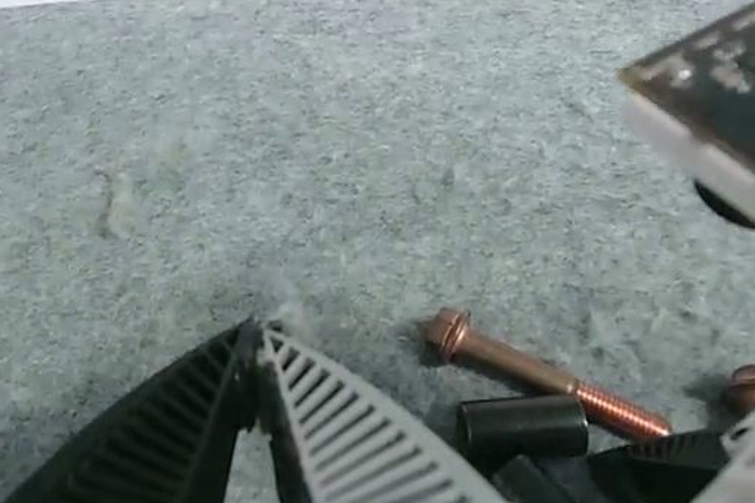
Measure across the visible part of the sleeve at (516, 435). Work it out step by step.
Physical size ≈ 3.5 cm
Opposite edges: (458, 440), (587, 429)
Size in pixels = √((587 - 458)² + (440 - 429)²) = 129 px
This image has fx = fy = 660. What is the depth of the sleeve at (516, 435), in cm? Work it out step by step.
Distance = focal length · physical size / size in pixels = 660 · 3.5 / 129 = 17.9 cm
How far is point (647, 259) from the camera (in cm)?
24.2
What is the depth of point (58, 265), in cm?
26.8
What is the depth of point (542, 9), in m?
0.371
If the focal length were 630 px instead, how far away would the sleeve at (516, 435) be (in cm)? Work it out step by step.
Distance = focal length · physical size / size in pixels = 630 · 3.5 / 129 = 17.1 cm
